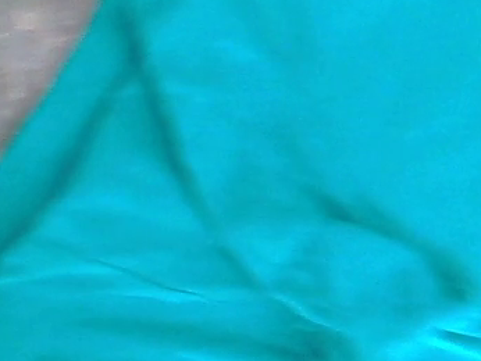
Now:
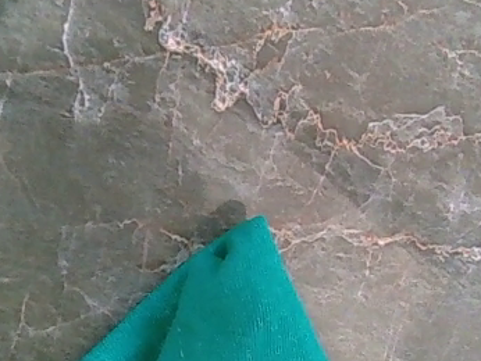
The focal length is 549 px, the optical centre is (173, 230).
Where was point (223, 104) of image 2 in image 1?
out of view
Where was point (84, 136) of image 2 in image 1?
out of view
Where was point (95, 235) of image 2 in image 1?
out of view
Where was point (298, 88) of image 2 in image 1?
out of view
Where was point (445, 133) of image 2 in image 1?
out of view
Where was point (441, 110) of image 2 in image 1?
out of view
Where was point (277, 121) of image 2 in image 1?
out of view
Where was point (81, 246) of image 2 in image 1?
out of view
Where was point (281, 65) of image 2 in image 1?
out of view
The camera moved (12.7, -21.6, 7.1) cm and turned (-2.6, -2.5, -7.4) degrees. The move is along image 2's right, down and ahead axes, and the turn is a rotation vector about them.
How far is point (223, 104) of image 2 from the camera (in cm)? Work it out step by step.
Same point in image 1: out of view, so can't triangulate
Depth ≈ 9.9 cm
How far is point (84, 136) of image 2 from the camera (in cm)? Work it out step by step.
Same point in image 1: out of view, so can't triangulate
Depth ≈ 9.6 cm
